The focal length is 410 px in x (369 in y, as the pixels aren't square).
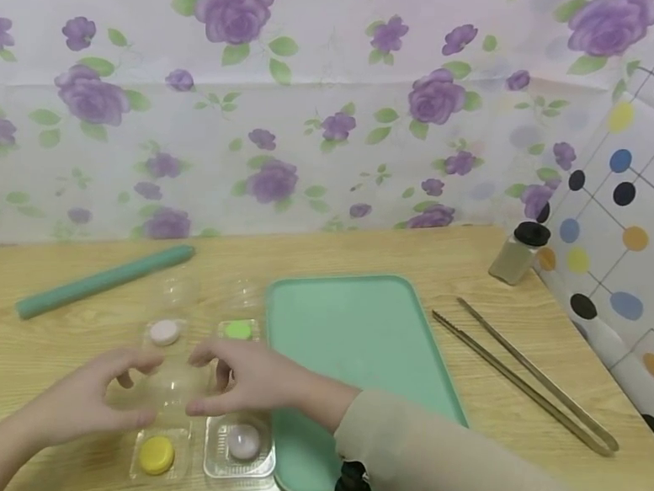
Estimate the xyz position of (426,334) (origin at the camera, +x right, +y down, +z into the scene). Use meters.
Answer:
(0.131, 0.132, 0.579)

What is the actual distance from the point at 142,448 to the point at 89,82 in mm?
479

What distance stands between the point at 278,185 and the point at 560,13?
433 millimetres

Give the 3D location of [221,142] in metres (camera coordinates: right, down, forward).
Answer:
(-0.151, -0.165, 0.578)

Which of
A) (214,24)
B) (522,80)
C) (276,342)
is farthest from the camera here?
(522,80)

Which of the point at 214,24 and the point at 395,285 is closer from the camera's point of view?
the point at 214,24

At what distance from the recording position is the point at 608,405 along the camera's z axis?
548mm

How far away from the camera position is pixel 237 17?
0.46 m

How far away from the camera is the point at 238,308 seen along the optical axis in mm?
582

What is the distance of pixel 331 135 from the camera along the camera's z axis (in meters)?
0.60

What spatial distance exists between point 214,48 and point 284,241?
1.116 feet

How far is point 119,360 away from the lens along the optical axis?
1.269ft

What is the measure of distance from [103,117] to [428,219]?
0.55 m

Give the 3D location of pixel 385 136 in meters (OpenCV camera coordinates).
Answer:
(0.084, -0.178, 0.619)

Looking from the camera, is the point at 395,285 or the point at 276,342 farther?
the point at 395,285

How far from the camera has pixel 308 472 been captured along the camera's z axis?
1.503 ft

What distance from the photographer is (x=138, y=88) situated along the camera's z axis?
1.634 ft

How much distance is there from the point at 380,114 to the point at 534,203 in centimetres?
31.5

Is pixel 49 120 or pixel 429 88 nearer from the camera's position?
pixel 49 120

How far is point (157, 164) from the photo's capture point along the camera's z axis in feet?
1.90

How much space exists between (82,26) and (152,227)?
328mm

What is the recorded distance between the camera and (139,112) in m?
0.52

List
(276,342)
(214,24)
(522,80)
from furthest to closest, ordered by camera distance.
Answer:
(522,80)
(276,342)
(214,24)
